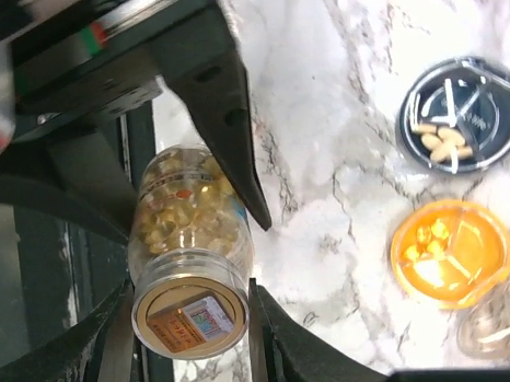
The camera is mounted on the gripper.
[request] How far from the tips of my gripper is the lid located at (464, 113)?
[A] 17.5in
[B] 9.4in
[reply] B
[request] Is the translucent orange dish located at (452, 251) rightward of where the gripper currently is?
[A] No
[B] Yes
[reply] B
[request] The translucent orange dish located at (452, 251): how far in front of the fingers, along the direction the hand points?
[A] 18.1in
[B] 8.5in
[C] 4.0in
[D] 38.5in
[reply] C
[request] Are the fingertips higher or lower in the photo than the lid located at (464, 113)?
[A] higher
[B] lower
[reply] B
